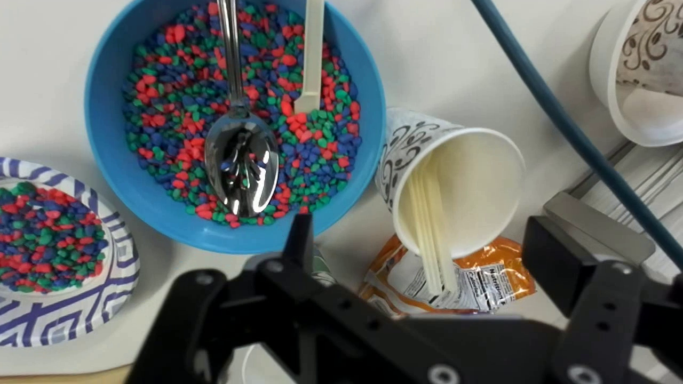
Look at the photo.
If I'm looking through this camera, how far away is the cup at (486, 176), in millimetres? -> I'd say 266 mm.
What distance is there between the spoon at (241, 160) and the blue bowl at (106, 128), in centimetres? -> Roughly 7.9 cm in a straight line.
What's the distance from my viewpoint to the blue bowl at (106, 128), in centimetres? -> 22.8 cm.
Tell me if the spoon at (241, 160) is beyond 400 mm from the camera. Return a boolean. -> False
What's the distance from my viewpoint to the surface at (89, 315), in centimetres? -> Maybe 29.8 cm.
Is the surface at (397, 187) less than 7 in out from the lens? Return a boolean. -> False
